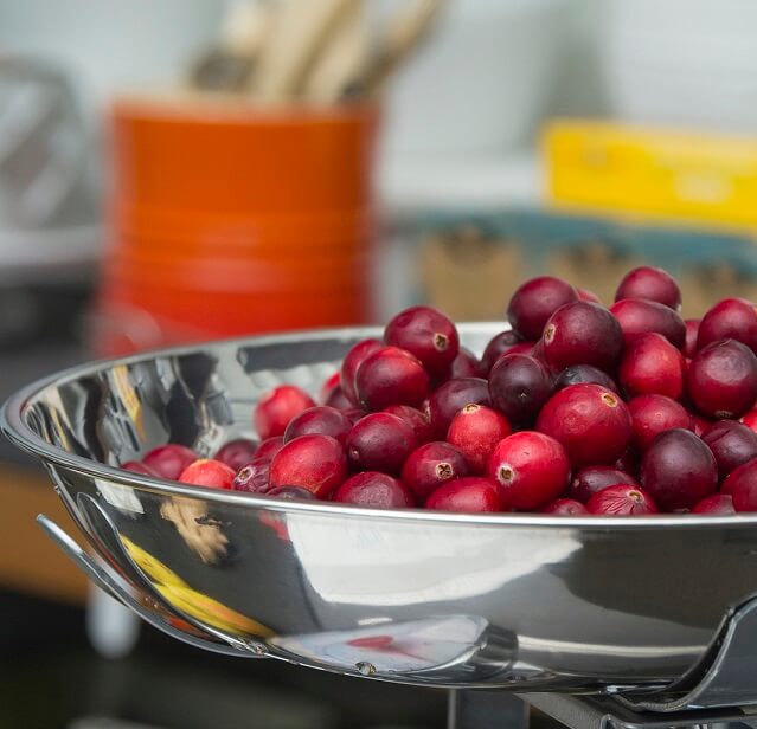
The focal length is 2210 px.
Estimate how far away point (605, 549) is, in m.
0.423
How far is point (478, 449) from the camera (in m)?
0.496
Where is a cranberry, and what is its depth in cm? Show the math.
Location: (588, 424)
Edge pixels: (545, 405), (628, 443)
Span in the image = √((628 - 545)² + (443 - 405)²) = 91 px
Physical span ≈ 2.0 cm
Distance = focal length × physical span / span in the image = 2210 × 2.0 / 91 = 48.6 cm
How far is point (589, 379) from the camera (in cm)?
50.5
